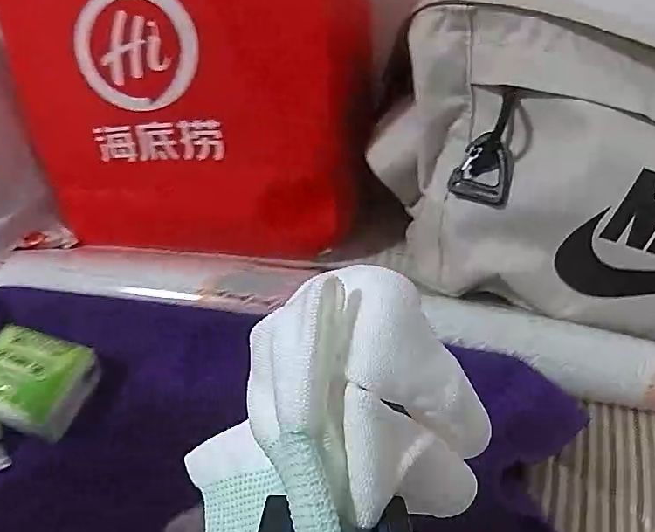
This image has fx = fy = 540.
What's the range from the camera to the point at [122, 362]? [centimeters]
~28.6 cm

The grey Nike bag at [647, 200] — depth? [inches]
~9.2 in

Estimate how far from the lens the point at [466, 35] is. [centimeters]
~26.6 cm

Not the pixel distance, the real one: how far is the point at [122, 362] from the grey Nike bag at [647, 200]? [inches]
~11.6 in

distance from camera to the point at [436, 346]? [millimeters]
~120 mm

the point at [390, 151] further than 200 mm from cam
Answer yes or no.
yes

